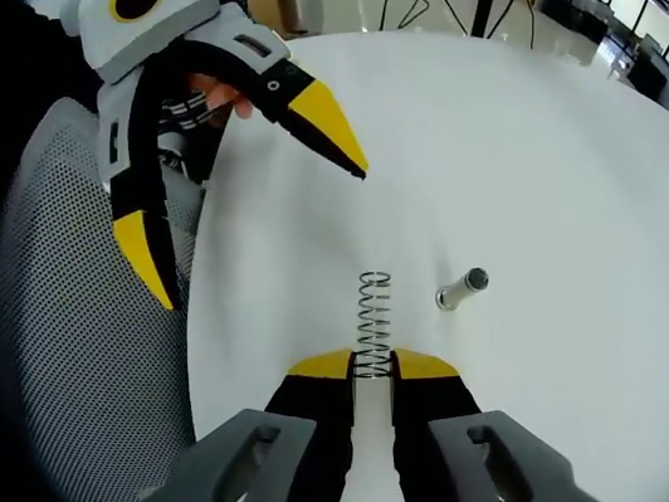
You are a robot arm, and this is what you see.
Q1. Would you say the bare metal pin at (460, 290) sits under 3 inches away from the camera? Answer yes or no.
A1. No

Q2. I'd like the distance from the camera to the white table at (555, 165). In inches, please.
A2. 8

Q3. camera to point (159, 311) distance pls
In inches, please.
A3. 7

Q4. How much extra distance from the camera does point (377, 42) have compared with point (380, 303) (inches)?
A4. 5

